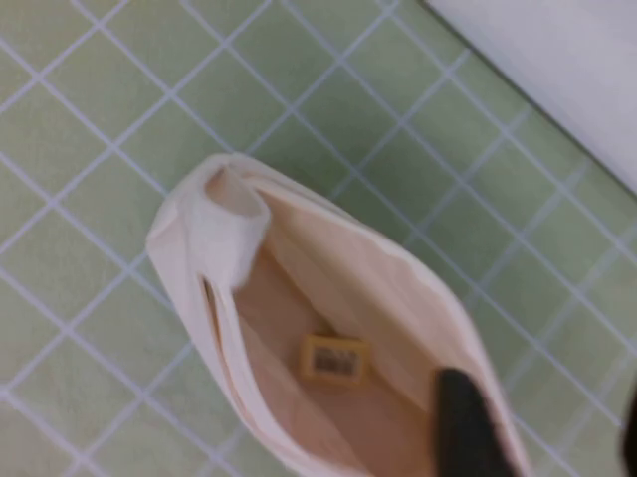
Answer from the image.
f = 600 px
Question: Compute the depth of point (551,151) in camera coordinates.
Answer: About 30.6cm.

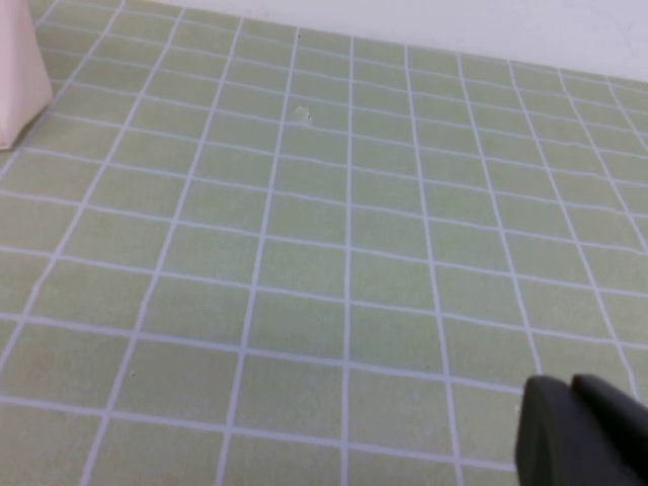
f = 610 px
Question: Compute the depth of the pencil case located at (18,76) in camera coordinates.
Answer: About 22.7cm.

